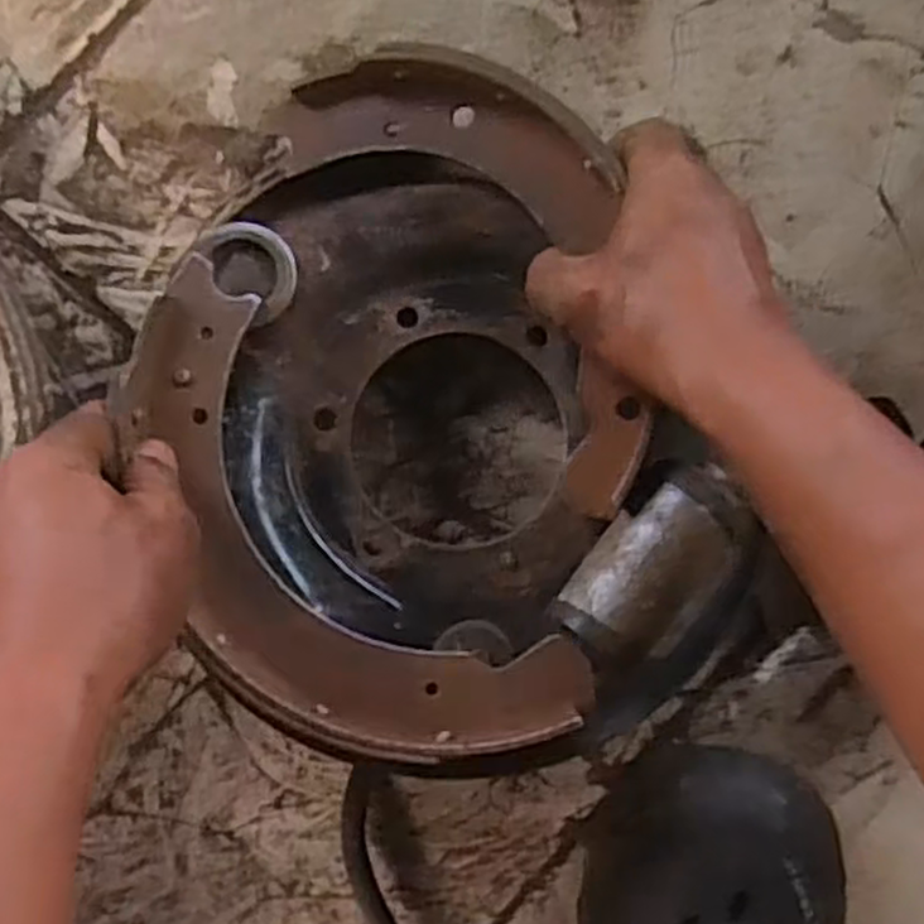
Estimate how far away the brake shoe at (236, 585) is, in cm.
37.3
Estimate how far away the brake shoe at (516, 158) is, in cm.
39.9
